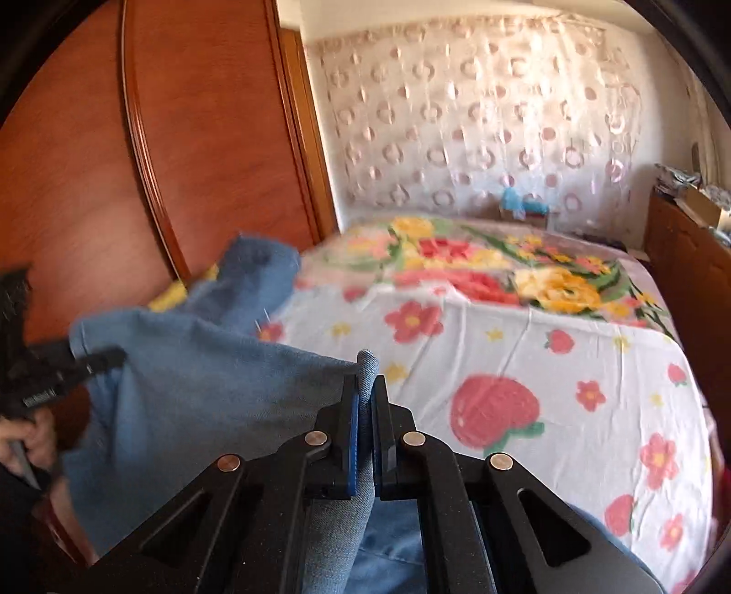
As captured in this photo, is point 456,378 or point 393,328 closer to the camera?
point 456,378

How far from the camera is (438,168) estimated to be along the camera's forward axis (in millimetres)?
1853

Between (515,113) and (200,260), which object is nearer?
(200,260)

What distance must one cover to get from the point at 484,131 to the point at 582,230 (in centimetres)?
94.8

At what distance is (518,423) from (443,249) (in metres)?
1.048

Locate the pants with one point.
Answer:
[196, 365]

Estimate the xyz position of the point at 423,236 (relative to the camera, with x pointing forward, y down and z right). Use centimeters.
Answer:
(136.2, -40.3, 30.1)

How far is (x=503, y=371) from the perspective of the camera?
0.362 meters

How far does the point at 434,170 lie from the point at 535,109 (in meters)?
0.881

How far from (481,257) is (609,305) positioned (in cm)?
57.0

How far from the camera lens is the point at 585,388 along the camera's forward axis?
1.008 ft

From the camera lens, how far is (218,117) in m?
0.780

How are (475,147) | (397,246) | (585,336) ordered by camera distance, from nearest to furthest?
(585,336) < (397,246) < (475,147)

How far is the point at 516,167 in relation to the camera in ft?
5.228

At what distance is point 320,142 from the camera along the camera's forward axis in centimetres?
199.8

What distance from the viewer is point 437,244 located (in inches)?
50.27

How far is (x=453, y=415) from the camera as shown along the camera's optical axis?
1.045ft

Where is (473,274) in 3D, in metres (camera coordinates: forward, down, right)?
(1.046, -0.171, 0.423)
